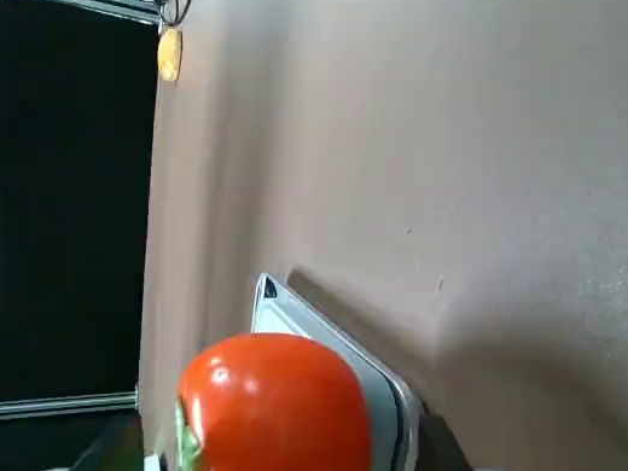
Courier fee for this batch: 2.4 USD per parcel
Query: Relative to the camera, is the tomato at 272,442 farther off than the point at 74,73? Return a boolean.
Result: False
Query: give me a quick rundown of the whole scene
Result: A shiny red tomato with a bit of green on its left side sits at the bottom, in front of a silver-grey piece with a flat face. Behind it is a plain beige-brown surface with soft shadows, and a small yellow oval item is near the top left. The left side is mostly a black area with metallic strips along its top and lower parts.
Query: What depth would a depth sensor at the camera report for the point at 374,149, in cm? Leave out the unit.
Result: 25.2
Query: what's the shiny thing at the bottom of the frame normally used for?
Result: It looks like a tomato, which is normally eaten or used in cooking.
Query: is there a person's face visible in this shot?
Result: No, no face in view.
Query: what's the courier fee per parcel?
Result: The courier fee is 2.4 USD per parcel.
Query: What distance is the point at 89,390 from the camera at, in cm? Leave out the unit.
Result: 137.6
